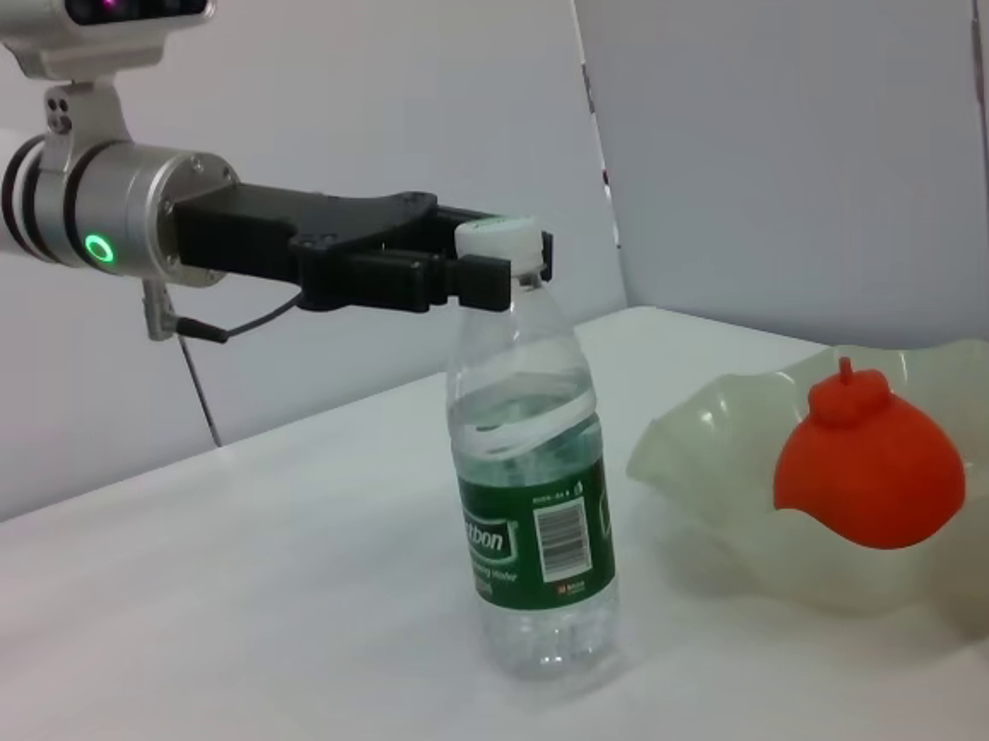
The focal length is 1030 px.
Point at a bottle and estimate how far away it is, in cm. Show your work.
Pixel: (521, 395)
Edges: (495, 219), (560, 674)
Size in pixels = sqrt((560 - 495)^2 + (674 - 219)^2) = 460 px
True size ≈ 18.3 cm
Depth = focal length * true size / size in pixels = 1030 * 18.3 / 460 = 41.0 cm
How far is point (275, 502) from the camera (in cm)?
70.3
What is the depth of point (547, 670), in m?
0.417
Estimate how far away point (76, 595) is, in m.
0.625
